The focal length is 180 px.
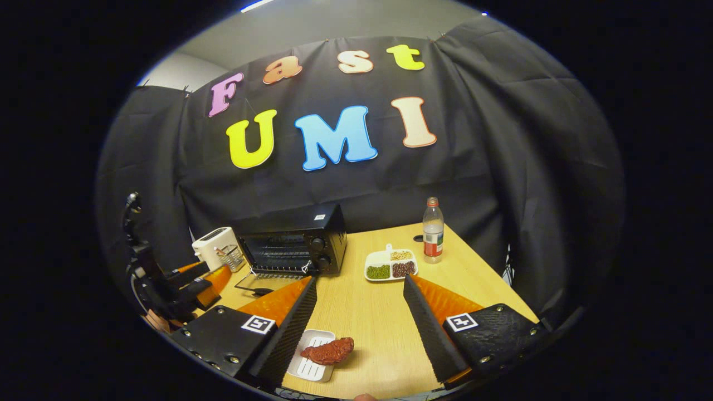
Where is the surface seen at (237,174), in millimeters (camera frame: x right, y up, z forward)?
(-616, 175, 759)

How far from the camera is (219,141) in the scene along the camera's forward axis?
721 millimetres

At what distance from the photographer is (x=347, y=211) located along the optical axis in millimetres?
779

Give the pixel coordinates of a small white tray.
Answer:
(309,365)

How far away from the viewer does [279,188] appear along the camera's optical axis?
2.542 ft

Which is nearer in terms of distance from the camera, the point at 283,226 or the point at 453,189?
the point at 283,226

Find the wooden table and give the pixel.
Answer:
(379,312)

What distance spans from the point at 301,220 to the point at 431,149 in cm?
63.4

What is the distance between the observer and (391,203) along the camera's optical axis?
76.0 centimetres

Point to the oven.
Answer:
(295,239)

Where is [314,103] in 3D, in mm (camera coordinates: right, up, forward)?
(-203, 541, 705)

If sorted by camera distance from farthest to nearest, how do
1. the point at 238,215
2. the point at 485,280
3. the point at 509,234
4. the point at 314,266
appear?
the point at 238,215
the point at 509,234
the point at 314,266
the point at 485,280

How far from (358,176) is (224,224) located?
0.807 m

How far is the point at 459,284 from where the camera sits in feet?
1.137

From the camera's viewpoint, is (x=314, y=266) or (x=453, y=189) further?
(x=453, y=189)

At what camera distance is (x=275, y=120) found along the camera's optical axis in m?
0.716

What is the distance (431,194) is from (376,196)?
0.809 feet

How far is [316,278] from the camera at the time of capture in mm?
485

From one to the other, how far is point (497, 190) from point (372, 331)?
0.814m

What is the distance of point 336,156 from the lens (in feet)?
2.443
